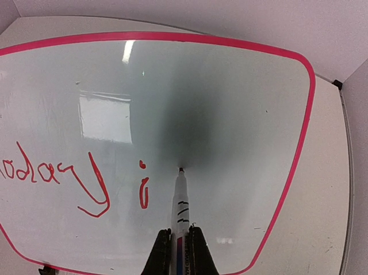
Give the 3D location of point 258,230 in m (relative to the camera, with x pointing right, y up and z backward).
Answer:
(0.088, -0.106, -0.194)

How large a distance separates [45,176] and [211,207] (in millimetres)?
160

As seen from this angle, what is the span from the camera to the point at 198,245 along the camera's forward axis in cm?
7.5

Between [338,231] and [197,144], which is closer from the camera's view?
[197,144]

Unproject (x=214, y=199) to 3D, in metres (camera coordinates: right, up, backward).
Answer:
(0.032, -0.057, -0.172)

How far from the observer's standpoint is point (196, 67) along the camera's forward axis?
133 mm

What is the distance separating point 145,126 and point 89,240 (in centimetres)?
15.0

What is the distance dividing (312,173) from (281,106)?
258mm

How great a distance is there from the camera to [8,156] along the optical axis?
0.476 ft

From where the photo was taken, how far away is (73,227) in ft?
0.581

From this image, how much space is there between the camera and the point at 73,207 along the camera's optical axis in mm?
168

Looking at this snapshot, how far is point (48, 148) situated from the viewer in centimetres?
14.6

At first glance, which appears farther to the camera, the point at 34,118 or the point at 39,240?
the point at 39,240

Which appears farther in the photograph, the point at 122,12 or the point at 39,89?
the point at 122,12

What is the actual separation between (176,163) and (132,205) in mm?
60

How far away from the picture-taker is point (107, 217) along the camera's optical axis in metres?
0.173

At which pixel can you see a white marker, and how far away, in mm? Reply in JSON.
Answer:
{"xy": [181, 200], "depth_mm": 113}

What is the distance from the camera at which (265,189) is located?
173 mm
